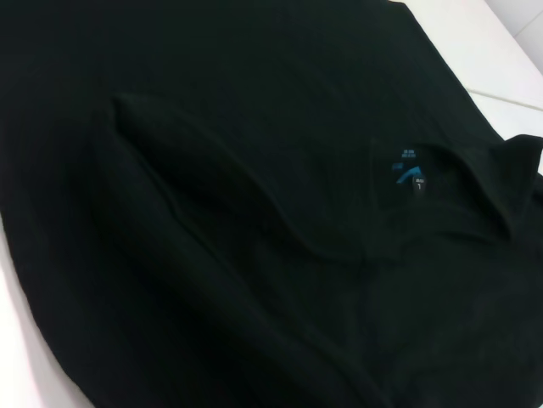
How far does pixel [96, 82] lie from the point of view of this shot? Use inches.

The depth is 10.3 in.

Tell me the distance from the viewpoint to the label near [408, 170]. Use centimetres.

Roughly 39.2 cm from the viewpoint.

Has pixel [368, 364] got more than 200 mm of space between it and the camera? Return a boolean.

True

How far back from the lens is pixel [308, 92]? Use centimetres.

That's 37.7 cm.

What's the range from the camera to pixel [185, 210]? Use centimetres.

Looks like 24.6 cm.

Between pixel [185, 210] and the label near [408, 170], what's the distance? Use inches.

8.2 in or so.

